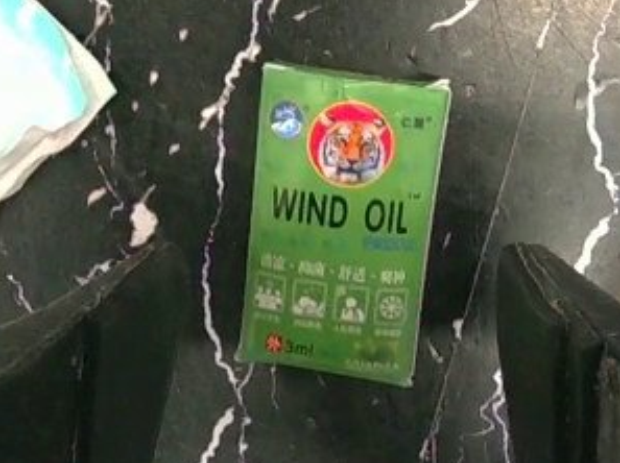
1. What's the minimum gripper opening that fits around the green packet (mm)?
31 mm
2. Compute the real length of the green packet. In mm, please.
55 mm
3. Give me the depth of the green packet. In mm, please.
144 mm
